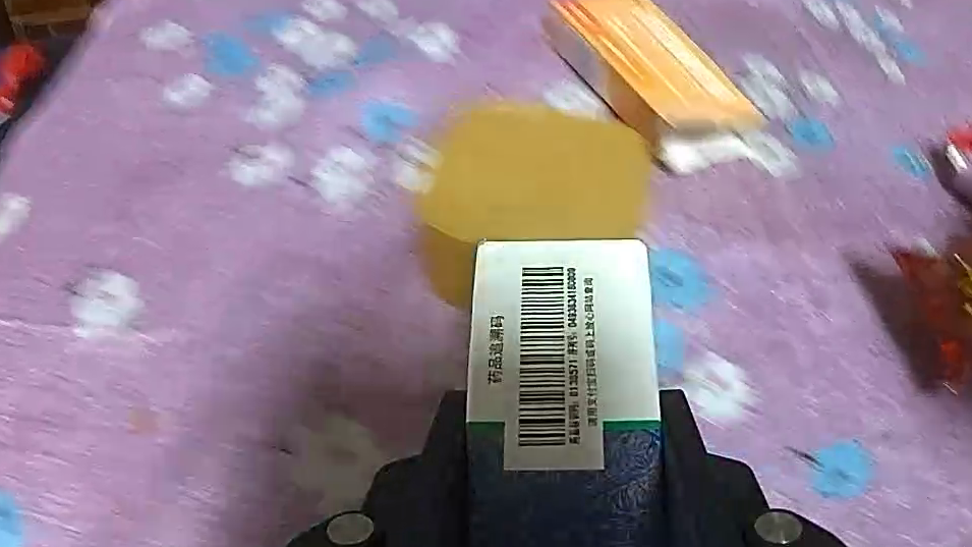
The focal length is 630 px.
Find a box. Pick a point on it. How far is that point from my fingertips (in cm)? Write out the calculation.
Where the fingertips would meet: pixel (563, 411), depth: about 13.1 cm
Box: pixel (566, 491), depth: about 9.9 cm
Forward = object depth - fingertip depth = 9.9 - 13.1 = -3.2 cm
Right of the fingertips: about 0.0 cm
Down from the fingertips: about 0.6 cm
Total distance = sqrt(forward^2 + right^2 + down^2) = sqrt((-3.2)^2 + 0.0^2 + 0.6^2) = 3.3 cm
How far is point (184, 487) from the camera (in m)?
0.13
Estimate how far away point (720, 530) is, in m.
0.08
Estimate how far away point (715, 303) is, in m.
0.19
